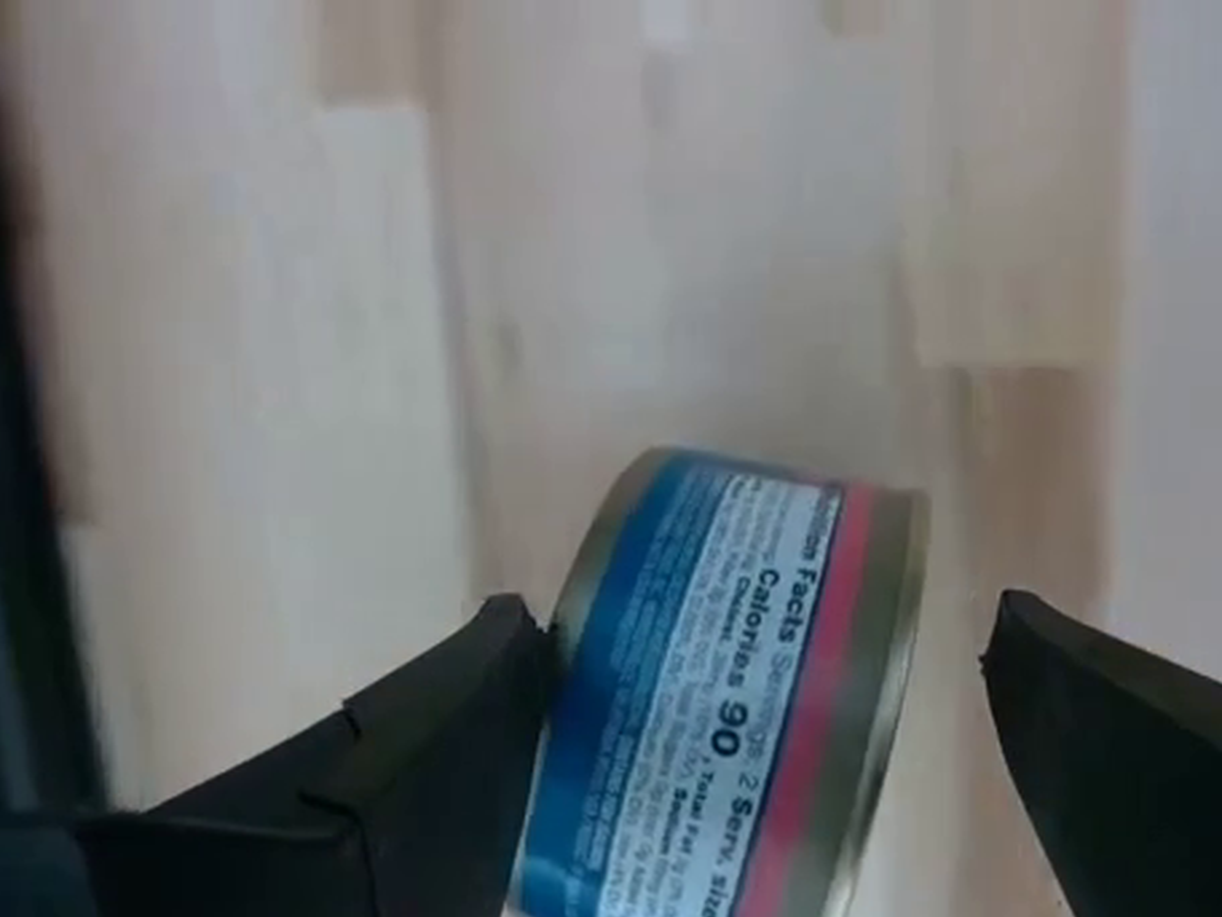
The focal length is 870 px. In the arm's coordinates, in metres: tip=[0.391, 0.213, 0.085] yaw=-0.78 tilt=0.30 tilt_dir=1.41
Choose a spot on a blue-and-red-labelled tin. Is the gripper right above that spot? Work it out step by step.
Blue-and-red-labelled tin: at (738, 604)
Spot straight below the gripper: (763, 642)
Error right in the image ~ -0.003 m
Error up in the image ~ 0.007 m
Image right, in the arm's axes = (cos(yaw), sin(yaw)) = (cos(-0.78), sin(-0.78)) = (0.711, -0.703)
Image up, in the arm's axes = (-sin(yaw), cos(yaw)) = (0.703, 0.711)
Move = error right * image right + error up * image up = -0.003 * (0.711, -0.703) + 0.007 * (0.703, 0.711) = (0.003, 0.007) m
New position = tip + move = (0.391, 0.213) + (0.003, 0.007) = (0.394, 0.220) m
Length of the move = sqrt(0.003**2 + 0.007**2) = 0.008 m
Lined up (within 0.02 m)? 0.008 < 0.02, so yes
